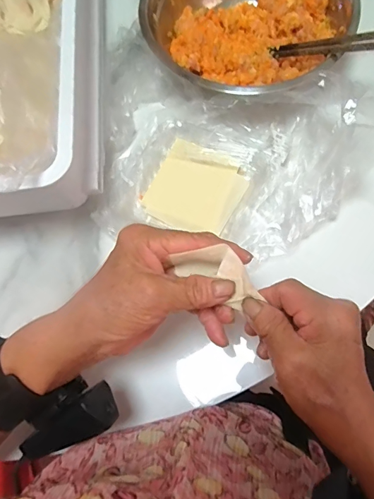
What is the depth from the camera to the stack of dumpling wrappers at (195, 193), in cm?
41.9
